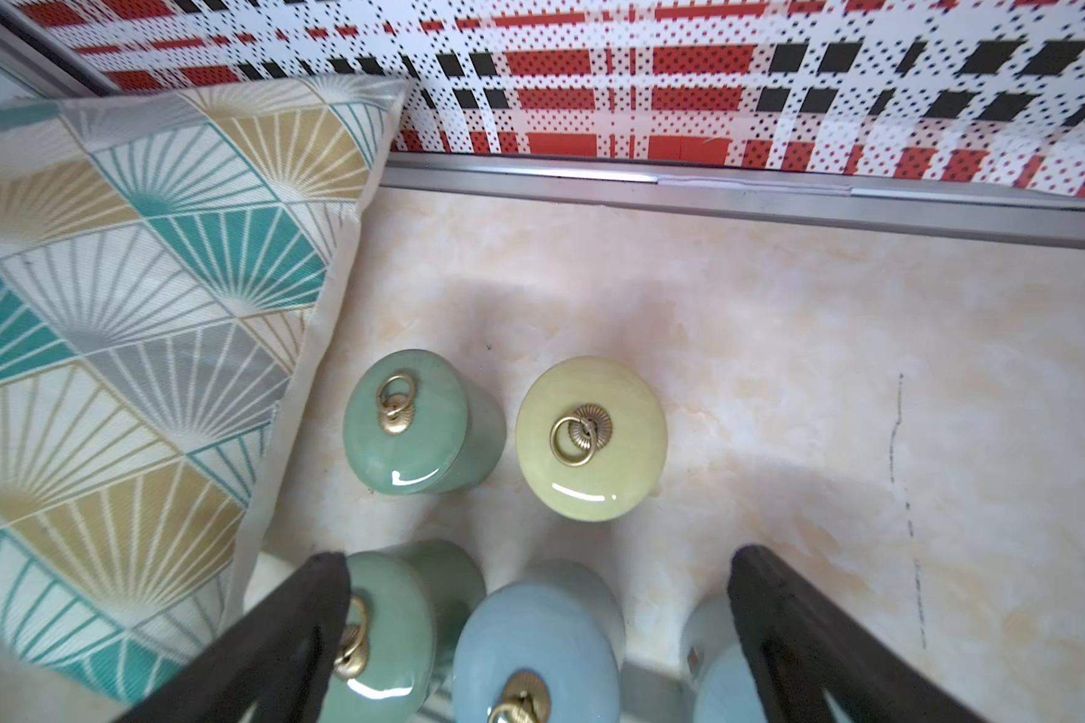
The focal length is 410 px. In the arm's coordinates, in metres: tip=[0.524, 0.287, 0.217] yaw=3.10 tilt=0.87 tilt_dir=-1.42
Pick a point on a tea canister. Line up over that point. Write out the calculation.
Tea canister: pixel (422, 421)
Going straight down, the gripper lands at: (601, 547)
Offset right in the image ≈ -0.091 m
Offset up in the image ≈ 0.062 m
Image right, in the arm's axes = (cos(yaw), sin(yaw)) = (cos(3.10), sin(3.10)) = (-0.999, 0.042)
Image up, in the arm's axes = (-sin(yaw), cos(yaw)) = (-0.042, -0.999)
Move = offset right * image right + offset up * image up = -0.091 * (-0.999, 0.042) + 0.062 * (-0.042, -0.999) = (0.088, -0.066) m
Target = tip + move = (0.524, 0.287) + (0.088, -0.066) = (0.612, 0.221) m
Distance to move = sqrt(0.088^2 + (-0.066)^2) = 0.110 m
Lined up already (within 0.02 m)? 0.110 >= 0.02, so no
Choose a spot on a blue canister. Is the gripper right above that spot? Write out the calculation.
Blue canister: pixel (541, 644)
Going straight down, the gripper lands at: (601, 547)
Offset right in the image ≈ -0.022 m
Offset up in the image ≈ -0.035 m
Image right, in the arm's axes = (cos(yaw), sin(yaw)) = (cos(3.10), sin(3.10)) = (-0.999, 0.042)
Image up, in the arm's axes = (-sin(yaw), cos(yaw)) = (-0.042, -0.999)
Move = offset right * image right + offset up * image up = -0.022 * (-0.999, 0.042) + (-0.035) * (-0.042, -0.999) = (0.023, 0.034) m
Target = tip + move = (0.524, 0.287) + (0.023, 0.034) = (0.547, 0.321) m
Distance to move = sqrt(0.023^2 + 0.034^2) = 0.041 m
Lined up (within 0.02 m)? 0.041 >= 0.02, so no
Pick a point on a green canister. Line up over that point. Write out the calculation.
Green canister: pixel (418, 588)
Going straight down, the gripper lands at: (601, 547)
Offset right in the image ≈ -0.090 m
Offset up in the image ≈ -0.018 m
Image right, in the arm's axes = (cos(yaw), sin(yaw)) = (cos(3.10), sin(3.10)) = (-0.999, 0.042)
Image up, in the arm's axes = (-sin(yaw), cos(yaw)) = (-0.042, -0.999)
Move = offset right * image right + offset up * image up = -0.090 * (-0.999, 0.042) + (-0.018) * (-0.042, -0.999) = (0.091, 0.014) m
Target = tip + move = (0.524, 0.287) + (0.091, 0.014) = (0.615, 0.301) m
Distance to move = sqrt(0.091^2 + 0.014^2) = 0.092 m
Lined up already (within 0.02 m)? 0.092 >= 0.02, so no
